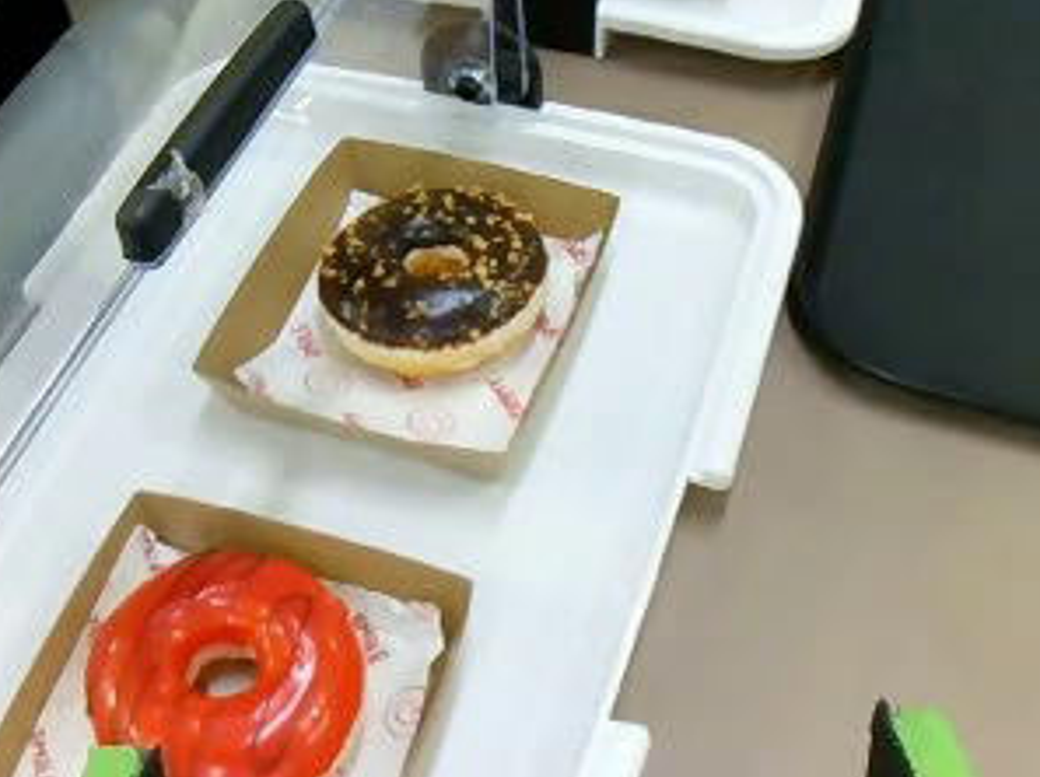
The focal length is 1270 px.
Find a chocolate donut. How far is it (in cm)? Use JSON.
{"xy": [435, 278], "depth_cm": 51.3}
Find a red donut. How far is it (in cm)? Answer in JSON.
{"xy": [250, 750], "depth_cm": 37.9}
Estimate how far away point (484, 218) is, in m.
0.52
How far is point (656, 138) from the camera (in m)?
0.56
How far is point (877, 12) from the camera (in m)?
0.65
